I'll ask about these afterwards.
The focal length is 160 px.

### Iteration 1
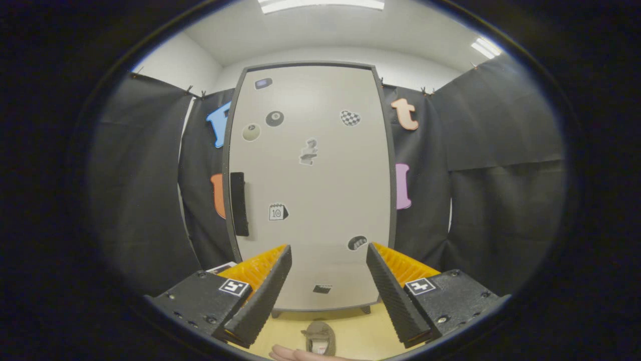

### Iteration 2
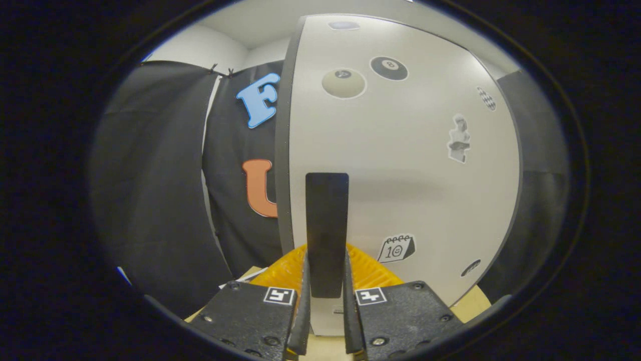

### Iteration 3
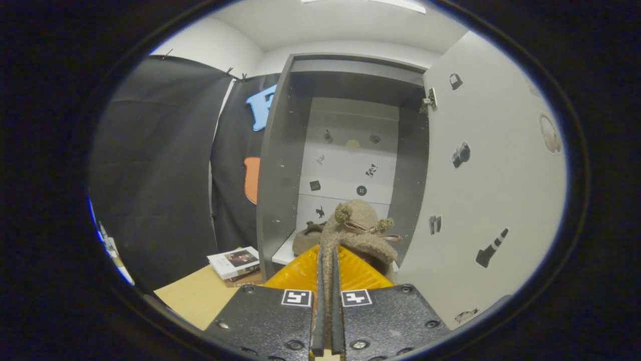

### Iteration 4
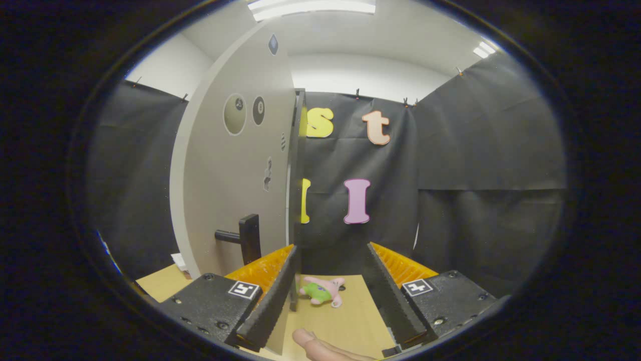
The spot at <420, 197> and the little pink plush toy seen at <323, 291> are 81.2cm apart.
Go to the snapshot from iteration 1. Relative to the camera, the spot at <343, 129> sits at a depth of 35.1cm.
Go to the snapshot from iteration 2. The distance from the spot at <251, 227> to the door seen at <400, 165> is 82.1cm.
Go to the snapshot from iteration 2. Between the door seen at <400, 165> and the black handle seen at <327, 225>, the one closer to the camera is the black handle.
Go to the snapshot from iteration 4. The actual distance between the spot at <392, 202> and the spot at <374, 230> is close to 22.4cm.
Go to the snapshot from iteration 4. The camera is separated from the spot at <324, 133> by 94.0cm.
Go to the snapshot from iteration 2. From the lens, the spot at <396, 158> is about 16.1cm away.
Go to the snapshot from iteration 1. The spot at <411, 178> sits 96.3cm from the camera.
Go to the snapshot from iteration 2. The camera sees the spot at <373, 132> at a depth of 16.0cm.
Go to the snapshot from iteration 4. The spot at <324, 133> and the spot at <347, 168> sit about 27.9cm from each other.
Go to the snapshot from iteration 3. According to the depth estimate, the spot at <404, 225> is 40.1cm from the camera.
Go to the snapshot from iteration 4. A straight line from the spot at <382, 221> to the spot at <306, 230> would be 46.1cm long.
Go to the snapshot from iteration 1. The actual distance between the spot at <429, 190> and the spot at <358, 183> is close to 87.9cm.
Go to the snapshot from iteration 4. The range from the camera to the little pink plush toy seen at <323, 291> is 55.7cm.
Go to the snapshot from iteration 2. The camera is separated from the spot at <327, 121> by 16.1cm.
